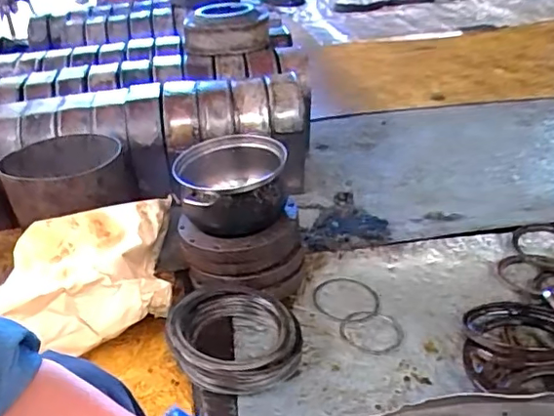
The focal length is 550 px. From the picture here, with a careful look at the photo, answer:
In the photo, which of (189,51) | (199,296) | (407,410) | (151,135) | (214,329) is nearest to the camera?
(407,410)

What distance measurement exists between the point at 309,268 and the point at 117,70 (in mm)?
1015

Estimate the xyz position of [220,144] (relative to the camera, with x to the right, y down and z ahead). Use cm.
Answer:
(-11.8, -13.2, 114.4)

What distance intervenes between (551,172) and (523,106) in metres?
0.591

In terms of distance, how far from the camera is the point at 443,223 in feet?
4.516

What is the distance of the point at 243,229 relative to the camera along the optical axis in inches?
41.31

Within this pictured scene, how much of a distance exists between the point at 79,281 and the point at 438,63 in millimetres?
2201

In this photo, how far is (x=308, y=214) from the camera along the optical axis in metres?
1.440

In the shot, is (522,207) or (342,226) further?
(522,207)

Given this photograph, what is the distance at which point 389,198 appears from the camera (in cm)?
150.7

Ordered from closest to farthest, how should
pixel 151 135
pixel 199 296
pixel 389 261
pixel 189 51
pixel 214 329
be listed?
pixel 199 296
pixel 214 329
pixel 389 261
pixel 151 135
pixel 189 51

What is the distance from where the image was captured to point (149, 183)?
136.0 centimetres

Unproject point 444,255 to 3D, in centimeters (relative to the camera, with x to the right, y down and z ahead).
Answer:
(35.1, 10.2, 120.5)

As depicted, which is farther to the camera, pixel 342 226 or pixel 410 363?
pixel 342 226

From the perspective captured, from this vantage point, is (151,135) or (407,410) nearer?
(407,410)

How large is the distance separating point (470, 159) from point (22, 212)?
4.090ft

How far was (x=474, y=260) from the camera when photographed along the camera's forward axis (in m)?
1.207

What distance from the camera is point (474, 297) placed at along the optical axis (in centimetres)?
113.5

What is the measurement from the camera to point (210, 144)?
1.149 metres

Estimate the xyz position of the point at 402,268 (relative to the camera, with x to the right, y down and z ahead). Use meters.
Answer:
(0.259, 0.127, 1.174)

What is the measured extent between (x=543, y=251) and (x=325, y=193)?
0.524m

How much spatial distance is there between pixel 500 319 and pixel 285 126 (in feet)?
2.296

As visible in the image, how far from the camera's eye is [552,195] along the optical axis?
1.545m
